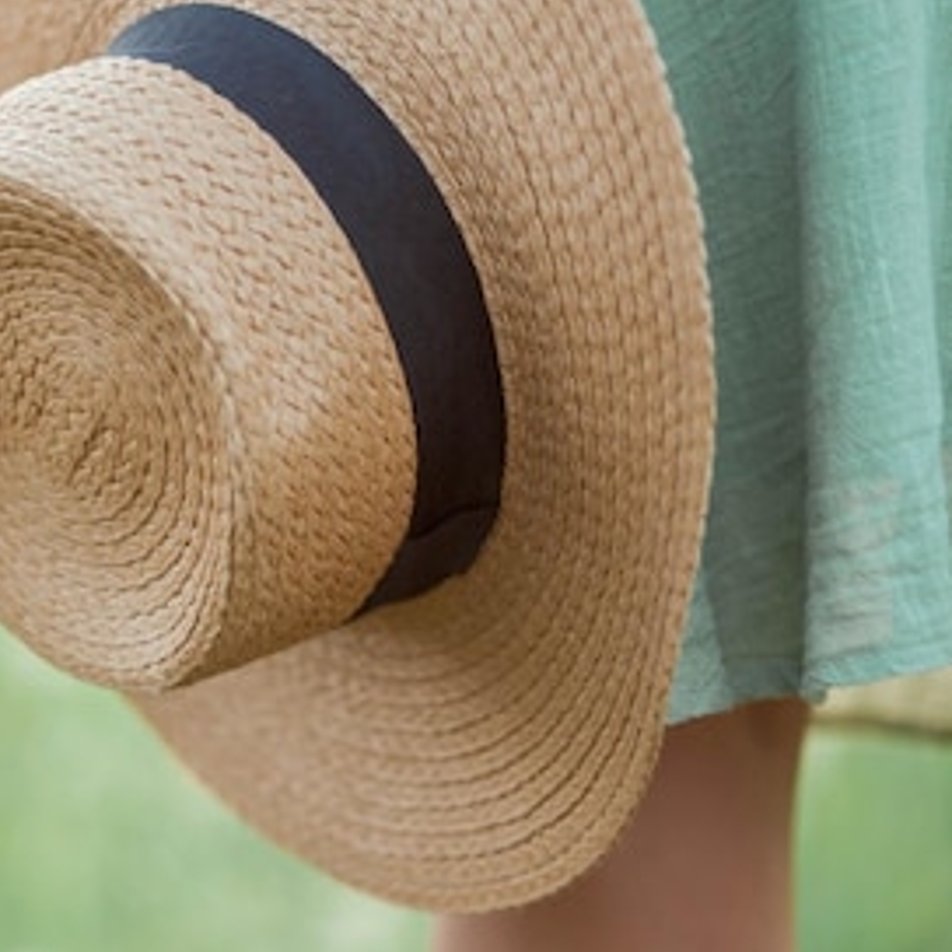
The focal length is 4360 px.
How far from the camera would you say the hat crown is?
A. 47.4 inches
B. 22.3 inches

A. 47.4 inches

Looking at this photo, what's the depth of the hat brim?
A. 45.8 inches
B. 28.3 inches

A. 45.8 inches

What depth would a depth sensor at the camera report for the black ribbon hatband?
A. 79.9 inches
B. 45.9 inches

B. 45.9 inches

